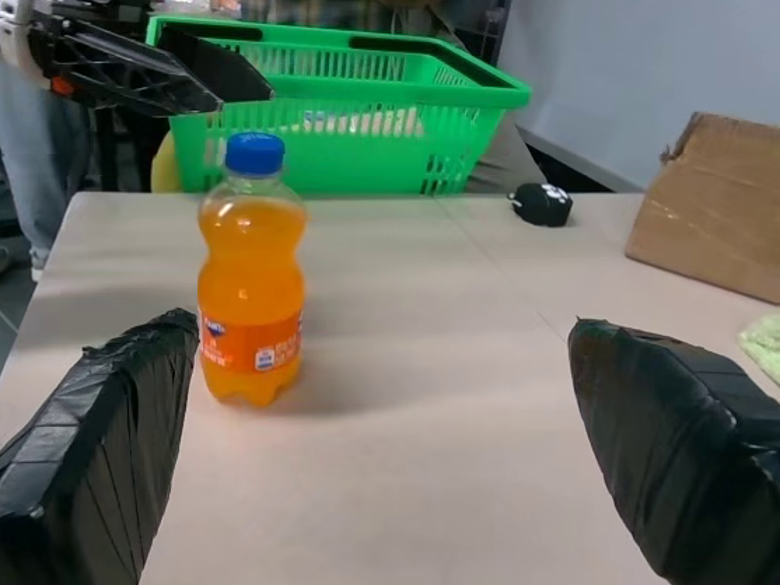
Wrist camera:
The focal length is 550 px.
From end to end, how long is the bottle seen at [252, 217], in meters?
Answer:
0.153 m
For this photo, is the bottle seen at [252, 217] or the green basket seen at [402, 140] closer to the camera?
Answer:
The bottle
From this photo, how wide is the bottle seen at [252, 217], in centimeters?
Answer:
5.4 cm
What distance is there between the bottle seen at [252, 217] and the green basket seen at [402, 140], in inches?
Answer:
14.4 in
